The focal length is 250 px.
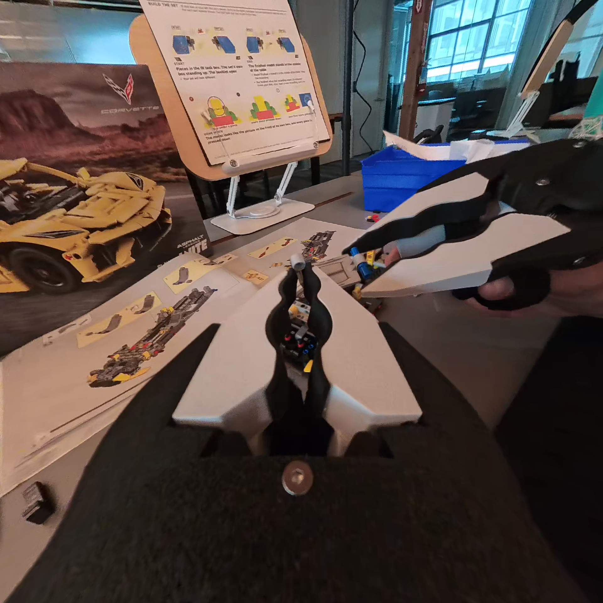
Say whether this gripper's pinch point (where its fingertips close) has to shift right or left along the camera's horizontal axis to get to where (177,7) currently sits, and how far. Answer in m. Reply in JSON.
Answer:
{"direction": "left", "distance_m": 0.194}

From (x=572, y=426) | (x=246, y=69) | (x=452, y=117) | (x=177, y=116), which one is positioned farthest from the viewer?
(x=452, y=117)

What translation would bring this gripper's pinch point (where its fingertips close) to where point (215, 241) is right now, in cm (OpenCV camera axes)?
(-17.7, -11.0, 37.0)

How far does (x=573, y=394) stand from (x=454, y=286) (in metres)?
0.134

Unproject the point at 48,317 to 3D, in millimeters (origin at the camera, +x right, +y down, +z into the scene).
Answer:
(-320, 20, 320)

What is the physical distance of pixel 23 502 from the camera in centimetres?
17.5

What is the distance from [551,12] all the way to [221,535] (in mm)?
7622

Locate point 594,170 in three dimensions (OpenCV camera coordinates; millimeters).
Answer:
(156, -70, 135)

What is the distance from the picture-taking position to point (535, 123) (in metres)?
2.615

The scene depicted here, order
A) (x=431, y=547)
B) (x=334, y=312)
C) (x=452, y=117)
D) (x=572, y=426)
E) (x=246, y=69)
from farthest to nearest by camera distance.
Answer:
(x=452, y=117)
(x=246, y=69)
(x=572, y=426)
(x=334, y=312)
(x=431, y=547)

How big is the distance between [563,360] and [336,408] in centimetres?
23.7

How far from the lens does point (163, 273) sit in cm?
37.8

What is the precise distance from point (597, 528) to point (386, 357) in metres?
0.152

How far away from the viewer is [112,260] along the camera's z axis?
35.2cm

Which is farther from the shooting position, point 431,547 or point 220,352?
point 220,352

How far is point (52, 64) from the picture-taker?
26.4cm

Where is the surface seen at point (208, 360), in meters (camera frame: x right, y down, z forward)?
(-0.030, 0.019, 0.081)

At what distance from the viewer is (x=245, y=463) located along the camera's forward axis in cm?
5.2

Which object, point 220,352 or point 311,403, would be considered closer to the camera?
point 220,352

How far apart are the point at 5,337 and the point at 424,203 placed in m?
0.459

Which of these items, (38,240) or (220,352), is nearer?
(220,352)

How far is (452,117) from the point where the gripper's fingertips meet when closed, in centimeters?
654.8

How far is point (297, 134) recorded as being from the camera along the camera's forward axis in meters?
0.518

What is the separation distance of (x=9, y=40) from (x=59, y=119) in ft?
16.544

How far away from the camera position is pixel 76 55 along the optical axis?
3294 mm

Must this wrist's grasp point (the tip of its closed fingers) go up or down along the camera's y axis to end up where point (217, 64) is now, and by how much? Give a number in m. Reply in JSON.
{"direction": "up", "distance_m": 0.390}

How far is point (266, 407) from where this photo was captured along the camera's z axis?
6.8 centimetres
